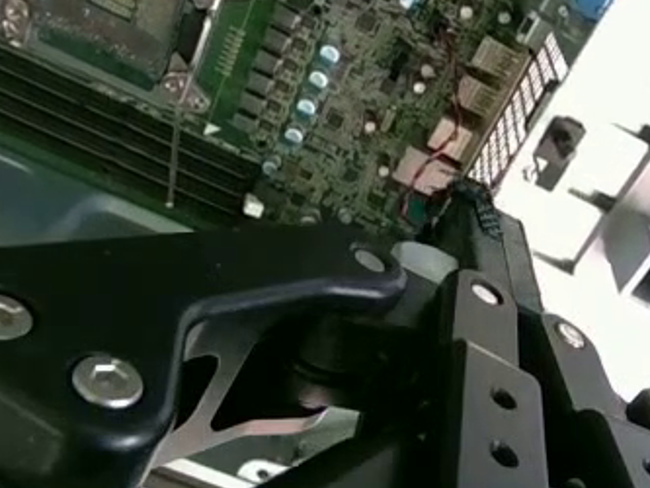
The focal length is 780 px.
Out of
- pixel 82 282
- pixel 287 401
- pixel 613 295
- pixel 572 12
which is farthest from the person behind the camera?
pixel 613 295

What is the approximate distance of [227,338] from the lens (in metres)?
0.10

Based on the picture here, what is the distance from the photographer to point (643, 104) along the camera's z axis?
35.0 cm

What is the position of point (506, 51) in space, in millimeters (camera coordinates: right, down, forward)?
(74, -78, 313)

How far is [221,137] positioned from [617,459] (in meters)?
0.30

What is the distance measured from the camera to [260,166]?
0.37 meters

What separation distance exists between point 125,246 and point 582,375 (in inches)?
2.67

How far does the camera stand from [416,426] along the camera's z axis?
0.311 feet

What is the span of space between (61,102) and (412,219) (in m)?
0.17

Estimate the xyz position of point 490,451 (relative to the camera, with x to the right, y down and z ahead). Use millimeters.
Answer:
(18, 23, 84)

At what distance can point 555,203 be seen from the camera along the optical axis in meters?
0.38

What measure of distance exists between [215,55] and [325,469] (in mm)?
291

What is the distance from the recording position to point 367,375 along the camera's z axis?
0.11 m

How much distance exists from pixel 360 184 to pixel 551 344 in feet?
0.84

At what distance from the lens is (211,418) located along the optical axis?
0.10 meters

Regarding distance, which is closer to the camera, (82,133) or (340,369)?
(340,369)

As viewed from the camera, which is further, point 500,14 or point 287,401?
point 500,14

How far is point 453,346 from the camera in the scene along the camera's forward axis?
101 mm

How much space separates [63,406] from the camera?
73 mm

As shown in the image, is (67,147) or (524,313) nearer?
(524,313)

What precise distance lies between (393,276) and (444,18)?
233mm

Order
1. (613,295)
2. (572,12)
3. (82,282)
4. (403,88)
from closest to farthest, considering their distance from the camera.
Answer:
(82,282) → (572,12) → (403,88) → (613,295)

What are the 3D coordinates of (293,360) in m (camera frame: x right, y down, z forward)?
(-0.004, 0.017, 0.111)
